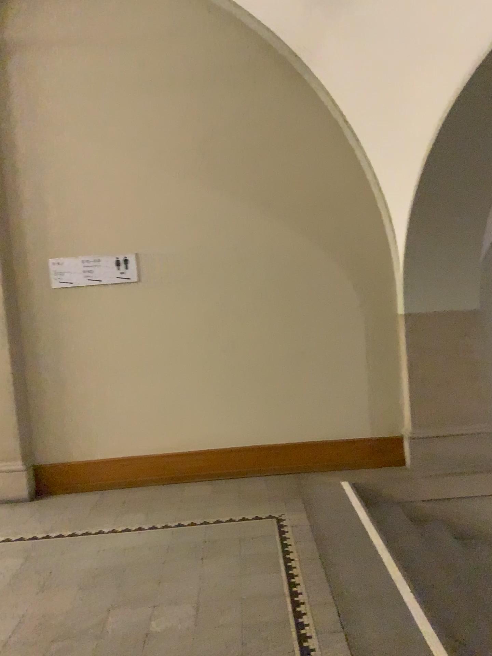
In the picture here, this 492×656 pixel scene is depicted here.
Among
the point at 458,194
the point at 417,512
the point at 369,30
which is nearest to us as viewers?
the point at 369,30

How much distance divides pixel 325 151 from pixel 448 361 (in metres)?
1.78

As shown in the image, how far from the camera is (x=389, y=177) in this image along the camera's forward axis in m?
3.55

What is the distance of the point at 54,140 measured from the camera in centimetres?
395

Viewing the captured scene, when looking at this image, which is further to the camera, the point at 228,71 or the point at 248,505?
the point at 228,71

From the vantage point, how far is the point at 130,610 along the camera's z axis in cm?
246

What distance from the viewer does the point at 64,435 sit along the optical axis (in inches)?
161

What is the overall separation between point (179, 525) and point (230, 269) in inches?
71.1

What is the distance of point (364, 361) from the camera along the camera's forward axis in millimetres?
4086

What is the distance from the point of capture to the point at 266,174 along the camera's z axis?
3988mm

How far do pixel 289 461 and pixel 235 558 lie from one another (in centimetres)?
131

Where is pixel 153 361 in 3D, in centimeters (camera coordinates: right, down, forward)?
(-68, 30, 407)

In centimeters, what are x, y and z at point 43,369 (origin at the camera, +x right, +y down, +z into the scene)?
(-149, 36, 404)

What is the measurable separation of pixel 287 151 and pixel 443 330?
1.74m

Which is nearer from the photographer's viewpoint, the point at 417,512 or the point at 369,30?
the point at 369,30

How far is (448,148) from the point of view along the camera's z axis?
10.4ft

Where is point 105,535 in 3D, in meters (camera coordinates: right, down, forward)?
(-0.83, 1.28, 3.24)

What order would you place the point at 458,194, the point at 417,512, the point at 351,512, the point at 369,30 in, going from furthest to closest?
the point at 417,512 > the point at 458,194 > the point at 351,512 > the point at 369,30

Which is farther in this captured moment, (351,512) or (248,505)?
(248,505)

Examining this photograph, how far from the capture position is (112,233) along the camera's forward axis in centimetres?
400

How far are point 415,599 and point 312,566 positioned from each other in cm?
53

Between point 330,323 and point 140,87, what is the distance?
7.24 feet

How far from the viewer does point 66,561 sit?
2.95m
